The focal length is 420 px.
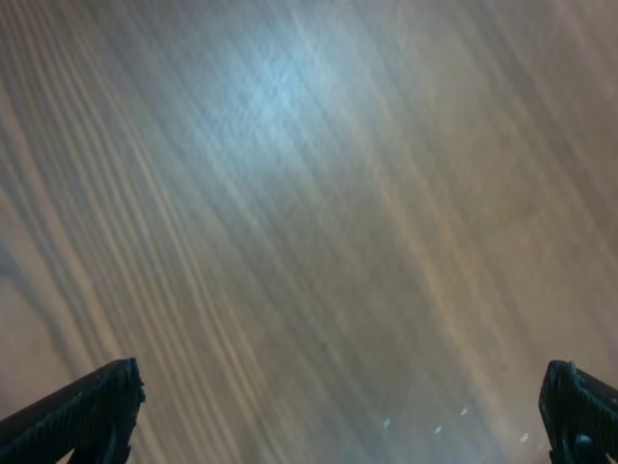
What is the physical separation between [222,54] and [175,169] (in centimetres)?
8.5

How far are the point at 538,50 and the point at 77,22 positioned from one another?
0.322m

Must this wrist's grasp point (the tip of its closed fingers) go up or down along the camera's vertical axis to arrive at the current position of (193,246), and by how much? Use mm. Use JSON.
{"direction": "up", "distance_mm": 24}

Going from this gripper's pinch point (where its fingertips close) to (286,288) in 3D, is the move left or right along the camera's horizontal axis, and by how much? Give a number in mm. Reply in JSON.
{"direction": "left", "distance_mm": 22}

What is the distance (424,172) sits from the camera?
288 mm

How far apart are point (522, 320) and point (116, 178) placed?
29.6cm

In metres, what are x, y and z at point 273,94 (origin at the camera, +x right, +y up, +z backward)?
(-0.024, 0.094, -0.290)

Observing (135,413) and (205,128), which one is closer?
(135,413)

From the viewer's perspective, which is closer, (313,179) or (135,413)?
(135,413)

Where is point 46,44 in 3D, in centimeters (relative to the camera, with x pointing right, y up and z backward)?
(-17.4, 12.5, -29.1)

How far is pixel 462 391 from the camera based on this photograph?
28.4cm

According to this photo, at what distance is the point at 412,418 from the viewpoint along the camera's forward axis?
0.284m

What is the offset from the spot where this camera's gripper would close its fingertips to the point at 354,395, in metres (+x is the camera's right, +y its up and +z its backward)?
(0.025, -0.078, -0.190)

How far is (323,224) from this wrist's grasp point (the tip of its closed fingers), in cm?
19.6

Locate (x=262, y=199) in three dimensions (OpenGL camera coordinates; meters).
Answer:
(-0.031, 0.022, -0.288)

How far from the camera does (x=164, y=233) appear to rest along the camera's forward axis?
28.8cm

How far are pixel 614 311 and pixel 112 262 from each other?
0.355m

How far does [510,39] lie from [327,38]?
133mm

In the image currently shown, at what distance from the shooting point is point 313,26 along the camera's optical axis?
291mm

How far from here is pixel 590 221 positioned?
28.7 centimetres

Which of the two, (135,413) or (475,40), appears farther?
(475,40)

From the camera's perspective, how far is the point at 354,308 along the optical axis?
0.938 feet

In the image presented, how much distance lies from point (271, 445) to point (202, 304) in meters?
0.106

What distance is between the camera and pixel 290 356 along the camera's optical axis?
0.285 meters

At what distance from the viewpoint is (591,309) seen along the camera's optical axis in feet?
0.936
